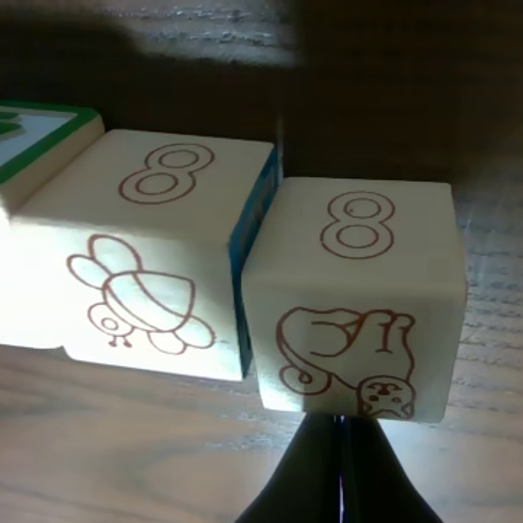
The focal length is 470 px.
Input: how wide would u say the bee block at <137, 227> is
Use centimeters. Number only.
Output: 3.1
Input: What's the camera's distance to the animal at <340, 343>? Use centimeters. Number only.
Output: 6.7
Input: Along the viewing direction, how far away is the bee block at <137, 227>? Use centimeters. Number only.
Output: 6.1
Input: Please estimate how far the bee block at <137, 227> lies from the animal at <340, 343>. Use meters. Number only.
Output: 0.032
